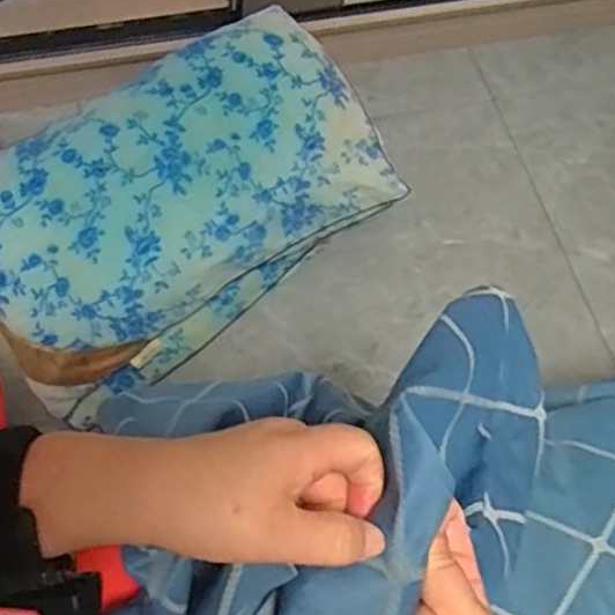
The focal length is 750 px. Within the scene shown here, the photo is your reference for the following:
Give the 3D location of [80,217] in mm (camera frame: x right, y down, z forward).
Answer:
(-317, -125, 1010)

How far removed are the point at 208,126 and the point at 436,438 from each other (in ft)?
2.486

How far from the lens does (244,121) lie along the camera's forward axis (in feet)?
3.599

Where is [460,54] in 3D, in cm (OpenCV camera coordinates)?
(29.9, -50.5, 153.0)

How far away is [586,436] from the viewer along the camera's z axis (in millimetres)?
725

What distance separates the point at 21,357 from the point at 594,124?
1137 mm

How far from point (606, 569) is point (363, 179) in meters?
0.701

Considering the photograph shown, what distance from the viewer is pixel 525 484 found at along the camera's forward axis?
1.749 ft

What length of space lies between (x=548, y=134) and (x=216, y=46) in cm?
67.5

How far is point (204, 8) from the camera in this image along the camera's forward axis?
137.4 cm

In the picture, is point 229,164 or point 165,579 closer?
point 165,579

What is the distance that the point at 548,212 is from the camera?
1.398 m

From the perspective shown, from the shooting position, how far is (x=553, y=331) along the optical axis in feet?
4.443

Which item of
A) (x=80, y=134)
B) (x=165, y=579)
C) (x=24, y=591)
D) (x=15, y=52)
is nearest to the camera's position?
(x=24, y=591)

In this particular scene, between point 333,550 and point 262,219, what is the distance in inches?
32.27

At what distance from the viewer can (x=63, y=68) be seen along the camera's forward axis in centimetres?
132.8

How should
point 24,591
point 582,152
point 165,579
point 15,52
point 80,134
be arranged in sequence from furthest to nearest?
point 582,152, point 15,52, point 80,134, point 165,579, point 24,591

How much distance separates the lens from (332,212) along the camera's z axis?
1.185 meters

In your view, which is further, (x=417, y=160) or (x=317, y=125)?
(x=417, y=160)

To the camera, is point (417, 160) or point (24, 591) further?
point (417, 160)

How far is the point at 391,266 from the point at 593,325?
13.74 inches

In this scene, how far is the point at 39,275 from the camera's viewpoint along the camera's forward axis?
3.280 ft

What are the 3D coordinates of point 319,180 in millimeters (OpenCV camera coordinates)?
(16, -194, 1153)
